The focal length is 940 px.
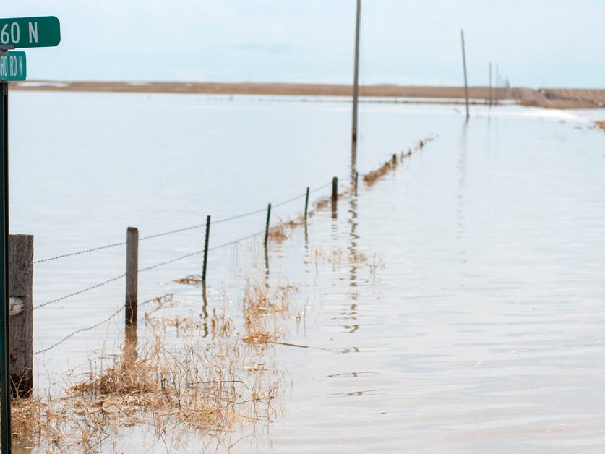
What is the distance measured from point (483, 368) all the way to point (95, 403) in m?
3.84

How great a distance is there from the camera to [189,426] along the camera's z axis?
25.0 feet

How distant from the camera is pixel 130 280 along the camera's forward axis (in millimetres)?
11323

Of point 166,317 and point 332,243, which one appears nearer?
point 166,317

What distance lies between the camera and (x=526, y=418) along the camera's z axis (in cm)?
788

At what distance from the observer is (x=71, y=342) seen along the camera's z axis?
11.2 metres

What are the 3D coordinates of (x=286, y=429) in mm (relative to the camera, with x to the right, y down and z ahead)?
(-130, 1648, 7660)

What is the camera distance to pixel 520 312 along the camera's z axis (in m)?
12.1

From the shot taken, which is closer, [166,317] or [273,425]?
[273,425]

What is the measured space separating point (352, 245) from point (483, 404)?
34.0 ft

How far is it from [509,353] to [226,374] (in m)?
3.05

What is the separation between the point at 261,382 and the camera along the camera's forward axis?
878cm

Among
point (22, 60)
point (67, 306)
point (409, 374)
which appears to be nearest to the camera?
point (22, 60)

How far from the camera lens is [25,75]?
5733 mm

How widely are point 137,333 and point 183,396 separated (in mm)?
3368

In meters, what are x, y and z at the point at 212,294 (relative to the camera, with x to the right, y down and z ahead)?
(-1.34, 1.01, 14.05)

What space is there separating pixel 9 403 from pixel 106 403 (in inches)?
57.5

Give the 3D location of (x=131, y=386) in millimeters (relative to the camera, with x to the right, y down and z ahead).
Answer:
(-1517, 1419, 8319)

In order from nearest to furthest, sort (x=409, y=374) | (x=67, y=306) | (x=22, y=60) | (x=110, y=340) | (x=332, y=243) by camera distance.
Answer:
(x=22, y=60), (x=409, y=374), (x=110, y=340), (x=67, y=306), (x=332, y=243)

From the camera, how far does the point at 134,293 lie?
11465mm

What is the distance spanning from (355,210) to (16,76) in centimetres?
1945

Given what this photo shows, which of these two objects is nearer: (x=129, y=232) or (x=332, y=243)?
(x=129, y=232)

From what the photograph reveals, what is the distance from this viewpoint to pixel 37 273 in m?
16.5
